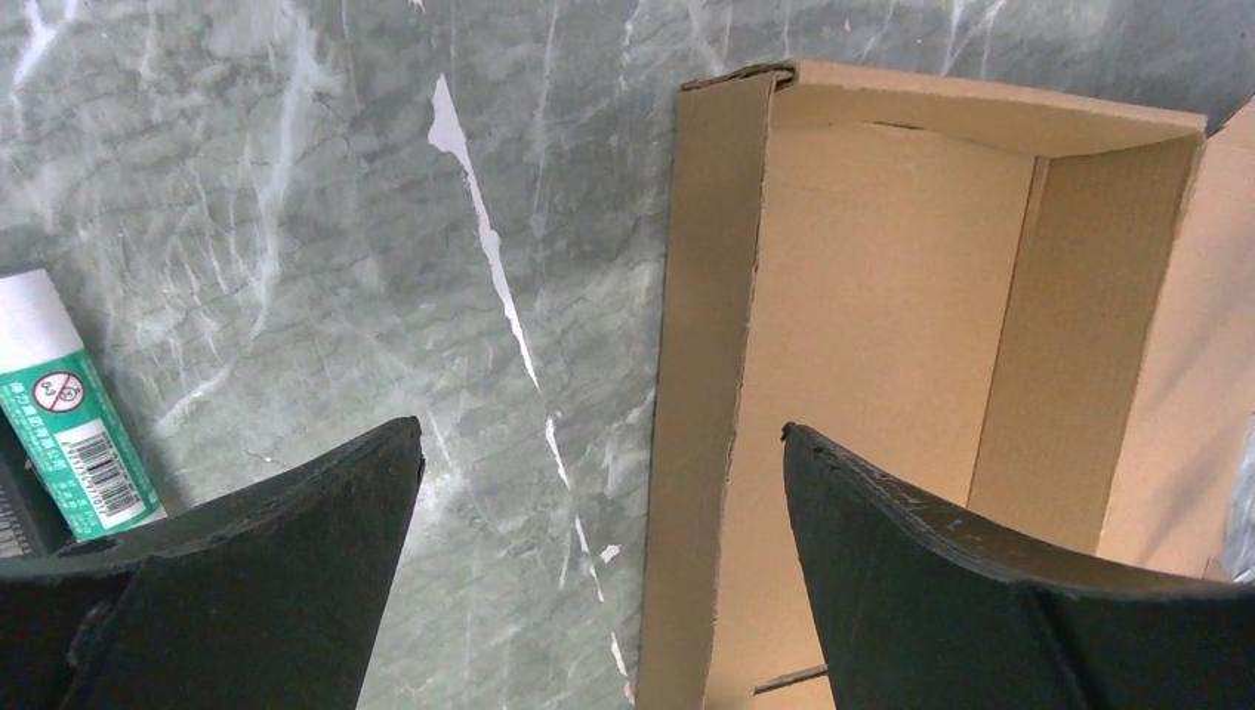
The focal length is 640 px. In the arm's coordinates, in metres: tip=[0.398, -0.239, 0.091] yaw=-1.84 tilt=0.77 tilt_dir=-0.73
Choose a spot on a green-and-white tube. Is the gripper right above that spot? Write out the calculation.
Green-and-white tube: pixel (54, 400)
Where the gripper would land: (520, 367)
Gap right in the picture: about -0.120 m
Gap up in the picture: about 0.005 m (measured in the arm's xy plane; from this camera angle, the point appears below the landing spot)
Picture right, in the arm's axes = (cos(yaw), sin(yaw)) = (cos(-1.84), sin(-1.84)) = (-0.266, -0.964)
Picture up, in the arm's axes = (-sin(yaw), cos(yaw)) = (0.964, -0.266)
Move = gap right * picture right + gap up * picture up = -0.120 * (-0.266, -0.964) + 0.005 * (0.964, -0.266) = (0.037, 0.114) m
Target = tip + move = (0.398, -0.239) + (0.037, 0.114) = (0.435, -0.125) m
Length of the move = sqrt(0.037^2 + 0.114^2) = 0.120 m
Lined up (within 0.02 m)? 0.120 >= 0.02, so no
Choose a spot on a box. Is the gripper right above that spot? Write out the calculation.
Box: pixel (961, 252)
Where the gripper would land: (520, 367)
Gap right in the picture: about 0.194 m
Gap up in the picture: about 0.038 m
Picture right, in the arm's axes = (cos(yaw), sin(yaw)) = (cos(-1.84), sin(-1.84)) = (-0.266, -0.964)
Picture up, in the arm's axes = (-sin(yaw), cos(yaw)) = (0.964, -0.266)
Move = gap right * picture right + gap up * picture up = 0.194 * (-0.266, -0.964) + 0.038 * (0.964, -0.266) = (-0.015, -0.197) m
Target = tip + move = (0.398, -0.239) + (-0.015, -0.197) = (0.383, -0.436) m
Length of the move = sqrt((-0.015)^2 + (-0.197)^2) = 0.198 m
Lined up (within 0.02 m)? 0.198 >= 0.02, so no
